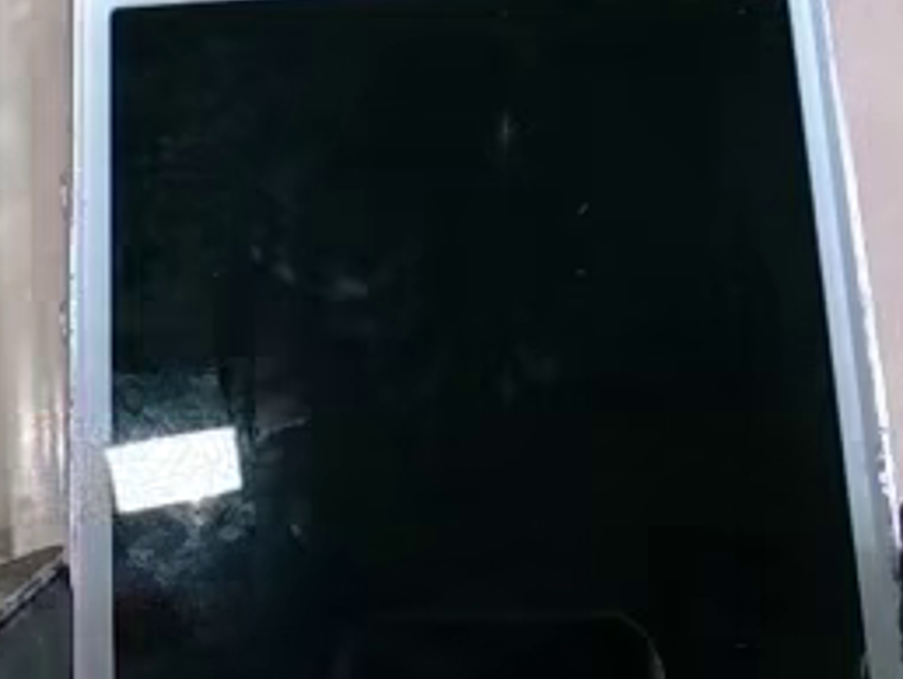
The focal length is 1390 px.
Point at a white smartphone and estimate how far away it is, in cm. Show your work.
Location: (449, 138)
Edge pixels: (75, 556), (894, 544)
Apparent size = √((894 − 75)² + (556 − 544)²) = 819 px
Physical size ≈ 5.6 cm
Depth = focal length × physical size ÷ apparent size = 1390 × 5.6 ÷ 819 = 9.5 cm
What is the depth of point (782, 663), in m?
0.091
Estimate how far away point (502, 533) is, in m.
0.095
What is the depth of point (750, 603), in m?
0.092
